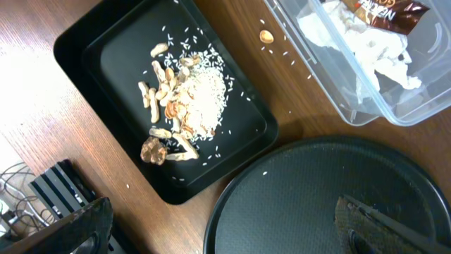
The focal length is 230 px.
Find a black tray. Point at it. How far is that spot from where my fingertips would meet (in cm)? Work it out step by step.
Where the fingertips would meet: pixel (224, 209), depth ≈ 9.5 cm
Black tray: pixel (102, 49), depth ≈ 32.7 cm
Ahead = object depth - fingertip depth = 32.7 - 9.5 = 23.2 cm
Right of the fingertips ≈ -17.7 cm
Down from the fingertips ≈ -14.7 cm
Straight-line distance = √(ahead² + right² + down²) = √(23.2² + (-17.7)² + (-14.7)²) = 32.7 cm
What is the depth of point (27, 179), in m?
0.36
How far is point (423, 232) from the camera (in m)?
0.34
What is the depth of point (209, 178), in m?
0.33
